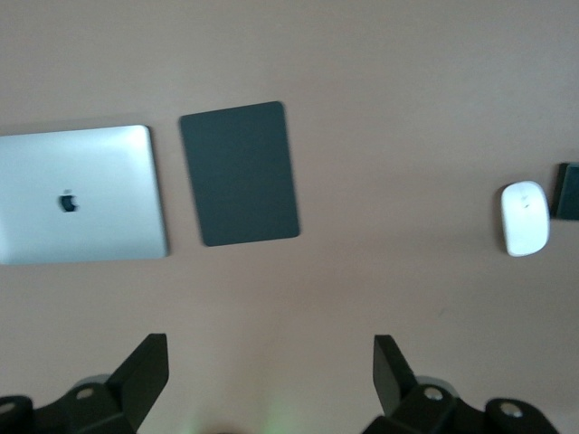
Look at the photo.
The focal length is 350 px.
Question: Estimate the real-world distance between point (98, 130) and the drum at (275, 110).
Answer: The camera can't see the drum from here.

Question: Point to the closed silver laptop.
Answer: (82, 193)

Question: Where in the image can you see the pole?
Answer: I don't see any pole in this image.

